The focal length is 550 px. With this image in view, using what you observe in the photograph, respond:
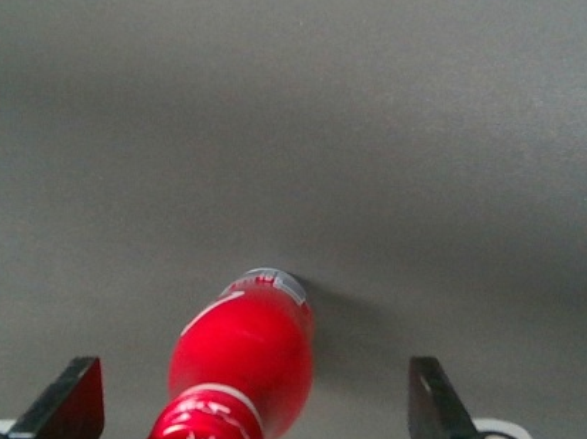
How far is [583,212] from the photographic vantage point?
0.31 meters

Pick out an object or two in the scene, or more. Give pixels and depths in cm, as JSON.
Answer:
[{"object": "coke bottle", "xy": [235, 402], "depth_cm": 14.0}]

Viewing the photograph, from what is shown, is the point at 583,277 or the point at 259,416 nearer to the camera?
the point at 259,416

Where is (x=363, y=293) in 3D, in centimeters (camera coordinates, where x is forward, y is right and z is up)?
(30.9, 3.9, -4.1)

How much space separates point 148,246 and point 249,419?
0.19 meters

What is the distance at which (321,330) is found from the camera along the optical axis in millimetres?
310

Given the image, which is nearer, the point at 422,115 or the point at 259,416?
the point at 259,416

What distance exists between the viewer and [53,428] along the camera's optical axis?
11.7 cm

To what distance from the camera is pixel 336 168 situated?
30.7cm

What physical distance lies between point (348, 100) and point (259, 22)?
6.8 centimetres

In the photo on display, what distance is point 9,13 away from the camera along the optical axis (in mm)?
307

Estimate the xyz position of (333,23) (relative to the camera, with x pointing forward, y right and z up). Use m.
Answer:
(0.305, 0.023, 0.112)

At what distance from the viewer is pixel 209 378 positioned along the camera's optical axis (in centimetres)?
15.8

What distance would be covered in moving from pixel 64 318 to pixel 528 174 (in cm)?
27.3

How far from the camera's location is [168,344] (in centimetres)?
31.1

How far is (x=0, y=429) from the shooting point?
0.368 ft

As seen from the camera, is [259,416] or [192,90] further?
[192,90]

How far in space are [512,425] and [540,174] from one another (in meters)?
0.14
